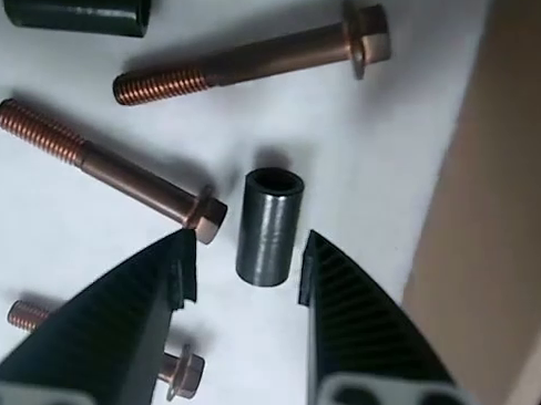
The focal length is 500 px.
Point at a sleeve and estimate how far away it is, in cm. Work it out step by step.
Position in the image: (269, 226)
Endpoints: (261, 287), (276, 167)
Apparent size = √((276 - 261)² + (287 - 167)²) = 121 px
True size ≈ 3.7 cm
Distance from the camera = focal length × true size / apparent size = 500 × 3.7 / 121 = 15.3 cm
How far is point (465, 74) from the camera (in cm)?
13.8
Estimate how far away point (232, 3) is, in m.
0.134
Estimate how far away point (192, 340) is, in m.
0.188
